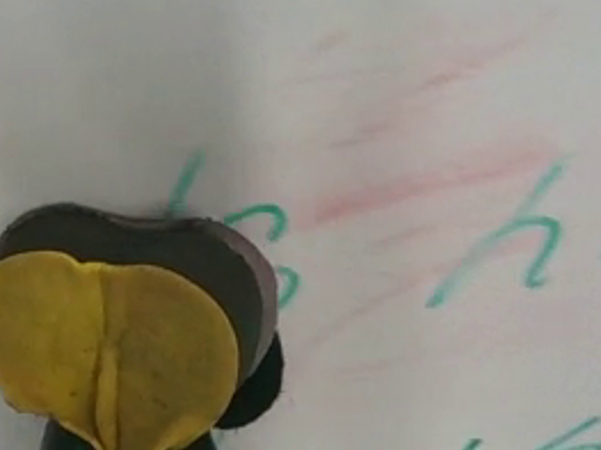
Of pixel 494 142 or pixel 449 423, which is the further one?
pixel 449 423

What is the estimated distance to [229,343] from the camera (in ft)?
0.375

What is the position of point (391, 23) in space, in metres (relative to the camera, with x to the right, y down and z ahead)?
(0.010, -0.023, 0.122)

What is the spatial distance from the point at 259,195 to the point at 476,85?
31 millimetres

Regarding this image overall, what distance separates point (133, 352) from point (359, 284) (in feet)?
0.145

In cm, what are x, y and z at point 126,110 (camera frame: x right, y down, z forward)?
(-2.1, -1.4, 12.1)

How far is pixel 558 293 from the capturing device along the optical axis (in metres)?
0.156

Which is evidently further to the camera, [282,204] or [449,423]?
[449,423]

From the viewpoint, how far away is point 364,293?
5.91 inches

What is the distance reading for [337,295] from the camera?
149 mm

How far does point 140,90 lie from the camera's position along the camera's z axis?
12.0 cm

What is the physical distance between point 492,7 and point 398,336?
0.055 meters

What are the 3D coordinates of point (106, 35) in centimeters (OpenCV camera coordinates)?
(-2.2, -2.2, 11.3)

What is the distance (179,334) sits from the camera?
0.375ft

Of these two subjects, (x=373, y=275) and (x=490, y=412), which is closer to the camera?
(x=373, y=275)

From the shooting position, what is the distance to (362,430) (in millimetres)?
170

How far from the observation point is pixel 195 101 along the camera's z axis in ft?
0.404

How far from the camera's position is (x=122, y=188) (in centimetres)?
12.9

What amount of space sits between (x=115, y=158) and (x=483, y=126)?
48 millimetres
